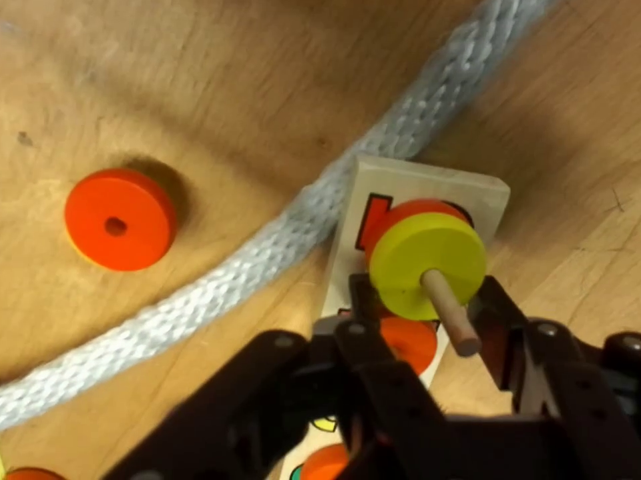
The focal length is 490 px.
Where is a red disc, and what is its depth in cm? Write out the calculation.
Location: (121, 214)
Edge pixels: (67, 228), (174, 211)
Apparent size = √((174 − 67)² + (228 − 211)²) = 108 px
True size ≈ 3.6 cm
Depth = focal length × true size / apparent size = 490 × 3.6 / 108 = 16.3 cm
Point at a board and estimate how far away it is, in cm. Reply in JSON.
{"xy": [390, 182], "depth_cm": 16.0}
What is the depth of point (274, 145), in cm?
17.5
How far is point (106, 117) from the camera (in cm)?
17.0
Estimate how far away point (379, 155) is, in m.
0.168
